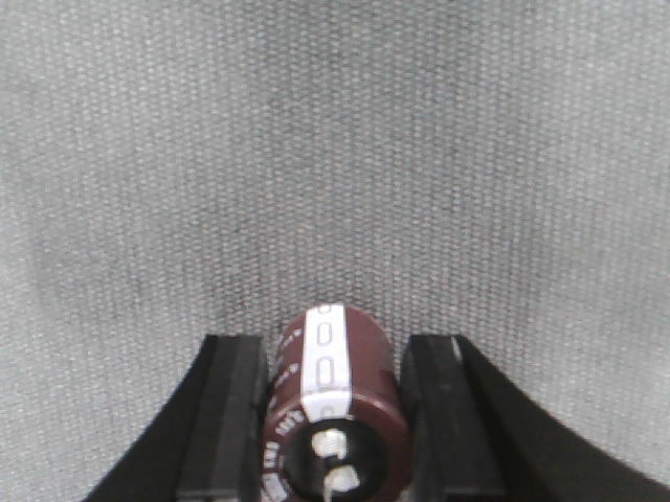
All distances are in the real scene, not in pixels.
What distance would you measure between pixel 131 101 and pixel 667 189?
0.405 ft

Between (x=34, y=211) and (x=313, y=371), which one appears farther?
(x=34, y=211)

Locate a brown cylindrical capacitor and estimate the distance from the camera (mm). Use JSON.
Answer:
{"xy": [336, 392], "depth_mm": 88}

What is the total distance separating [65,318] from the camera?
5.18 inches

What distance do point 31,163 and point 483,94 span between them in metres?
0.106

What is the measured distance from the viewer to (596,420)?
0.428ft

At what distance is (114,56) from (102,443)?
9.9 cm

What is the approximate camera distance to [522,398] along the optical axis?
8.3cm

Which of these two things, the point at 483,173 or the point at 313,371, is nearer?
the point at 313,371

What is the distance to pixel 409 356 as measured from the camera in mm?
100

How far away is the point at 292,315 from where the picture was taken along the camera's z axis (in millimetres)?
129

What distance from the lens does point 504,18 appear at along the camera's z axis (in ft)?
0.368

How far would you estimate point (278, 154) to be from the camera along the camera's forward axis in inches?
4.74

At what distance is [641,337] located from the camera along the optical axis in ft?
0.411

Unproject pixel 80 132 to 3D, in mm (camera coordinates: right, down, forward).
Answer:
(-59, -24, 122)

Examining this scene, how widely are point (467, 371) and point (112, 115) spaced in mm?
96

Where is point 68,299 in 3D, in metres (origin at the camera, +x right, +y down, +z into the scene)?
(-0.067, 0.017, 0.131)
